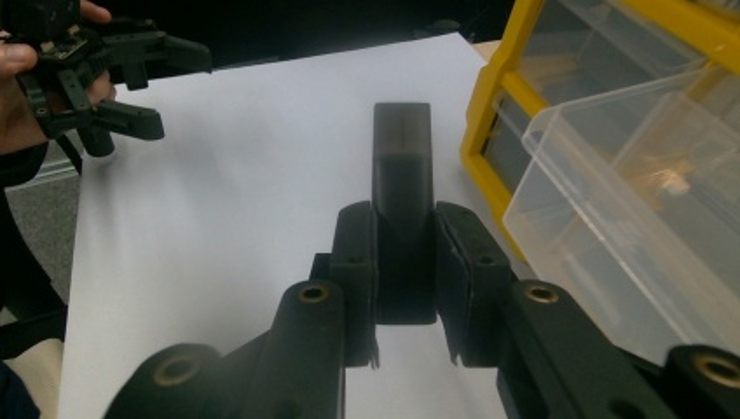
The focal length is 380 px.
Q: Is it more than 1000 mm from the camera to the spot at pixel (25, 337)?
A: No.
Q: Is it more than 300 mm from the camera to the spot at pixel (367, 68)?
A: Yes.
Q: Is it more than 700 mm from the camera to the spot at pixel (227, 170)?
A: No.
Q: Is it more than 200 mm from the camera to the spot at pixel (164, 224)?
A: Yes.
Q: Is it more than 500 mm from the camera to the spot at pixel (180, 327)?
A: No.
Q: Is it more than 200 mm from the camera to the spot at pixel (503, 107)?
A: Yes.
